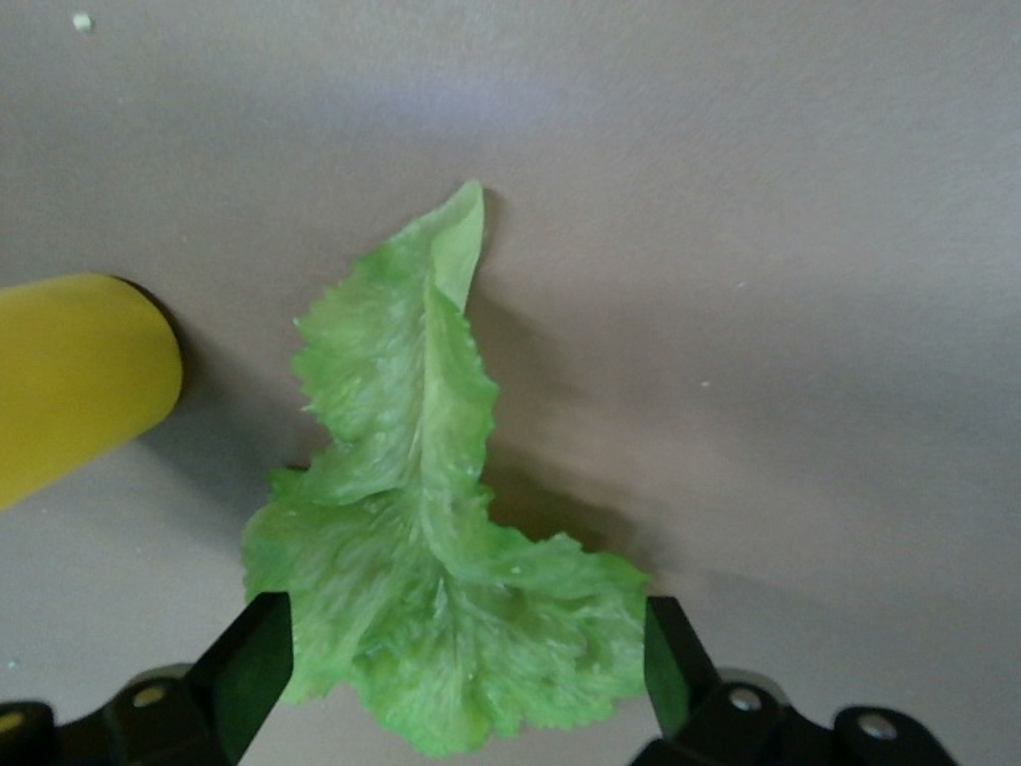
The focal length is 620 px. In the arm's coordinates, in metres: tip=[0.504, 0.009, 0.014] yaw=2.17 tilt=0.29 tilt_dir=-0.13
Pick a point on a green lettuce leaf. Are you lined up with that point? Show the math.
Green lettuce leaf: pixel (423, 576)
Going straight down, the gripper lands at: (482, 587)
Error right in the image ≈ -0.016 m
Error up in the image ≈ 0.003 m
Image right, in the arm's axes = (cos(yaw), sin(yaw)) = (cos(2.17), sin(2.17)) = (-0.564, 0.826)
Image up, in the arm's axes = (-sin(yaw), cos(yaw)) = (-0.826, -0.564)
Move = error right × image right + error up × image up = -0.016 × (-0.564, 0.826) + 0.003 × (-0.826, -0.564) = (0.007, -0.015) m
Target = tip + move = (0.504, 0.009) + (0.007, -0.015) = (0.511, -0.006) m
Length of the move = √(0.007² + (-0.015)²) = 0.017 m
Lined up (within 0.02 m)? 0.017 < 0.02, so yes
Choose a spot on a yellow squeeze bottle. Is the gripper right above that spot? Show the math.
Yellow squeeze bottle: pixel (72, 385)
Going straight down, the gripper lands at: (482, 587)
Error right in the image ≈ -0.089 m
Error up in the image ≈ 0.065 m
Image right, in the arm's axes = (cos(yaw), sin(yaw)) = (cos(2.17), sin(2.17)) = (-0.564, 0.826)
Image up, in the arm's axes = (-sin(yaw), cos(yaw)) = (-0.826, -0.564)
Move = error right × image right + error up × image up = -0.089 × (-0.564, 0.826) + 0.065 × (-0.826, -0.564) = (-0.003, -0.110) m
Target = tip + move = (0.504, 0.009) + (-0.003, -0.110) = (0.501, -0.101) m
Length of the move = √((-0.003)² + (-0.110)²) = 0.110 m
Lined up (within 0.02 m)? 0.110 ≥ 0.02, so no
